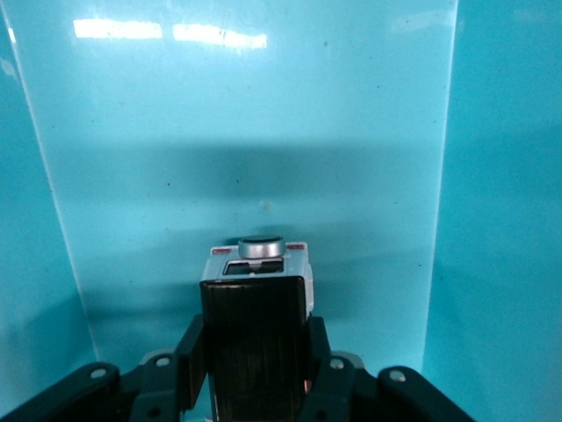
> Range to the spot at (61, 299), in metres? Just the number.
0.171
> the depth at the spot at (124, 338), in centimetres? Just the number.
19.9
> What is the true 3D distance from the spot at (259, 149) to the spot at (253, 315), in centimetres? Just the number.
8.7
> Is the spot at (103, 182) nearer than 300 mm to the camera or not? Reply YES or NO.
YES
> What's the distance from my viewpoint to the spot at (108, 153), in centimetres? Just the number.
17.0
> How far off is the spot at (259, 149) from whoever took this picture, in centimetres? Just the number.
18.3
